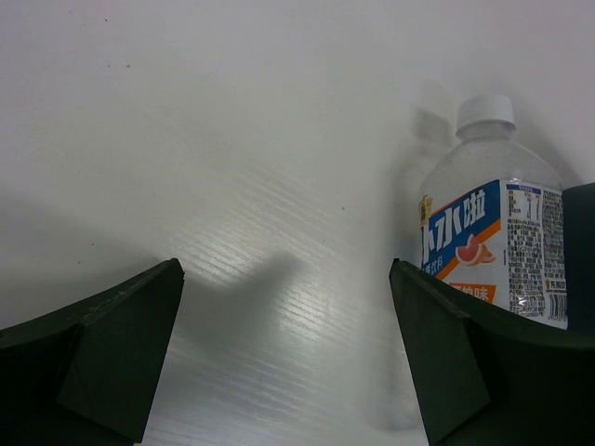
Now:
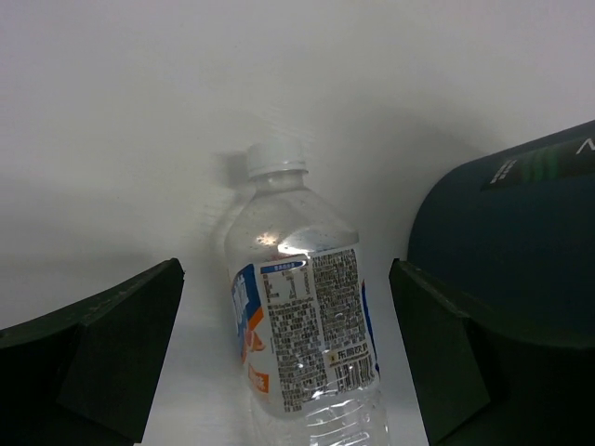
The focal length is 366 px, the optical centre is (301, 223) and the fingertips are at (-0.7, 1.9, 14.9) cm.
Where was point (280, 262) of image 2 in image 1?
[524, 183]
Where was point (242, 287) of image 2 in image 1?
[476, 203]
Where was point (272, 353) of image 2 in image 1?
[504, 264]
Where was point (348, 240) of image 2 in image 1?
[558, 187]
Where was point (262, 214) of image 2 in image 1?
[486, 150]
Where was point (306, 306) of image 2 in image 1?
[535, 229]
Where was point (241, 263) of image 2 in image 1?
[474, 183]
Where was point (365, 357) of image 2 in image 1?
[566, 295]
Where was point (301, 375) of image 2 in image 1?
[528, 290]
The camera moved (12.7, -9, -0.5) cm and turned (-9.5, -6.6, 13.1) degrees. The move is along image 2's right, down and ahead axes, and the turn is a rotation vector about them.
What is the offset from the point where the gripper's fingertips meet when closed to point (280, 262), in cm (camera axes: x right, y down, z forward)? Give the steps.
Same point in image 1: (524, 183)
Lens distortion: small
Without the rotation = (524, 183) rotated by (9.5, 6.6, -13.1) degrees = (574, 52)
Shift in x = 574 - 280 = 294 px
Pixels from centre = 574 - 301 = 273 px
Depth = (focal length * move right - pixels from centre * move ahead) / shift = (366 * 12.7 - 273 * (-0.5)) / 294 = (4648.2 - (-136.5)) / 294 = 4784.7 / 294 = 16.3 cm
Right of the camera = (x - centre x) * depth / focal length = (280 - 301) * 16.3 / 366 = -0.9 cm
Down from the camera = (y - centre y) * depth / focal length = (262 - 223) * 16.3 / 366 = 1.7 cm
Offset = (right, down, depth) - fingertips = (-0.9, 1.7, 16.3) - (-0.7, 1.9, 14.9) = (-0.2, -0.2, 1.4) cm
Between the fingers? maybe
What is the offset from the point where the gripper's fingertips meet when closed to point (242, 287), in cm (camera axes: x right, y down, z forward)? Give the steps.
Same point in image 1: (476, 203)
Lens distortion: small
Without the rotation = (476, 203) rotated by (9.5, 6.6, -13.1) degrees = (520, 89)
Shift in x = 520 - 242 = 278 px
Pixels from centre = 520 - 301 = 219 px
Depth = (focal length * move right - pixels from centre * move ahead) / shift = (366 * 12.7 - 219 * (-0.5)) / 278 = (4648.2 - (-109.5)) / 278 = 4757.7 / 278 = 17.1 cm
Right of the camera = (x - centre x) * depth / focal length = (242 - 301) * 17.1 / 366 = -2.8 cm
Down from the camera = (y - centre y) * depth / focal length = (287 - 223) * 17.1 / 366 = 3.0 cm
Offset = (right, down, depth) - fingertips = (-2.8, 3.0, 17.1) - (-0.7, 1.9, 14.9) = (-2.1, 1.1, 2.2) cm
Between the fingers? no
